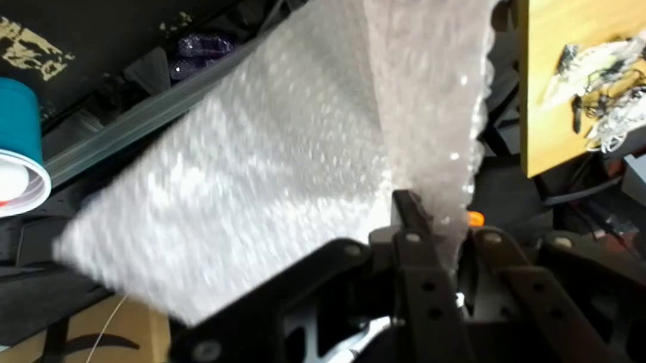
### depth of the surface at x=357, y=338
Close to 0.122 m.

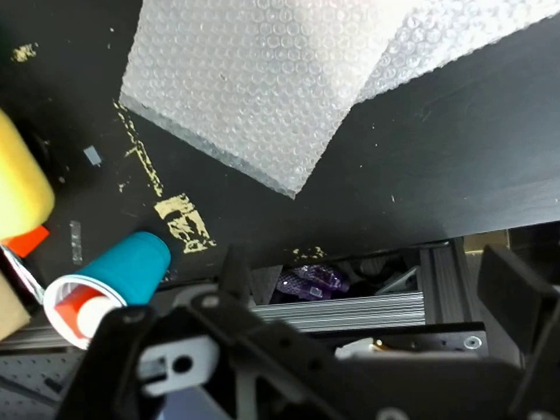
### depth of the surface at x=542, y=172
Close to 0.388 m.

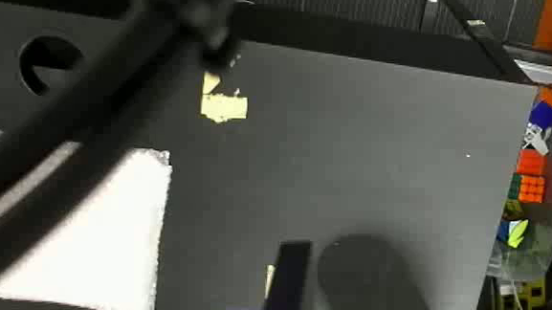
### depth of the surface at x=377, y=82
Close to 0.779 m.

